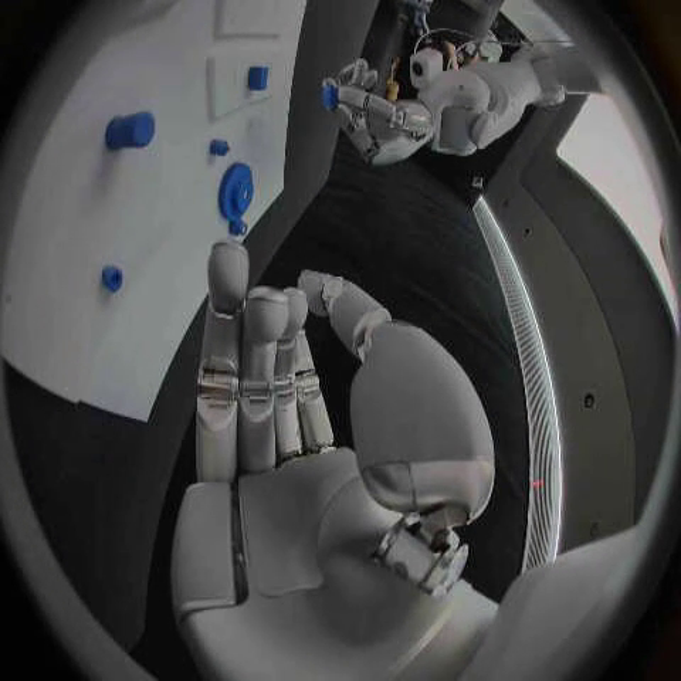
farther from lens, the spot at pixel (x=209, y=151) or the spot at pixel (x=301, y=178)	the spot at pixel (x=301, y=178)
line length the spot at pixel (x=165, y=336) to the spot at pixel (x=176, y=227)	97 mm
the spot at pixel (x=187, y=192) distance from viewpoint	131 mm
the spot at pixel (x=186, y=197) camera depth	132 mm
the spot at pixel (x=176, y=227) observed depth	135 mm
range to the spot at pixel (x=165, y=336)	164 mm
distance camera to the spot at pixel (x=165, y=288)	146 mm
